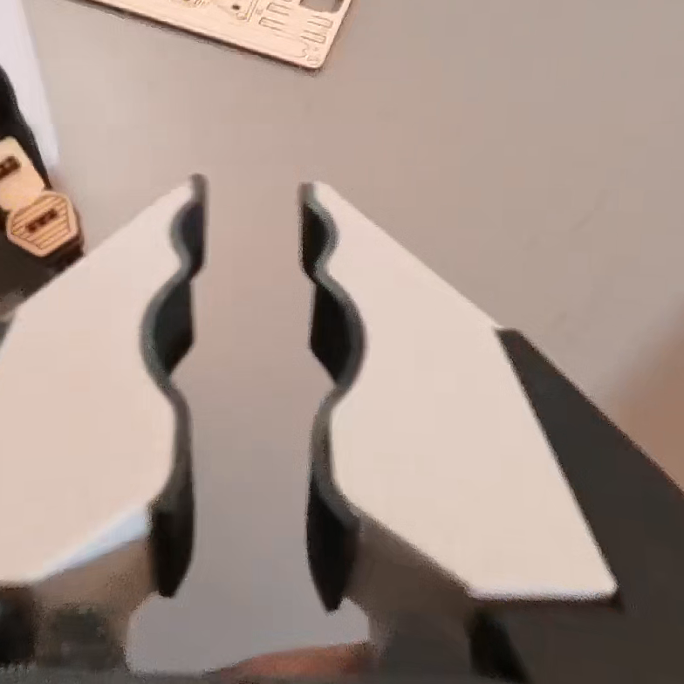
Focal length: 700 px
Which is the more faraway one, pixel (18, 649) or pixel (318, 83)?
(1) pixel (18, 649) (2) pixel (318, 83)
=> 2
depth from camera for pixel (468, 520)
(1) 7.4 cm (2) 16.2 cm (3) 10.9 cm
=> 1
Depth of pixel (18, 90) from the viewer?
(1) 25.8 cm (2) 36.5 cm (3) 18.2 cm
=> 3
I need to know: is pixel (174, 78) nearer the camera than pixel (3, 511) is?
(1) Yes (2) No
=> 2
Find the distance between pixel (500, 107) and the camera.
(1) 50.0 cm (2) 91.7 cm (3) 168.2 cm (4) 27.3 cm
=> 4
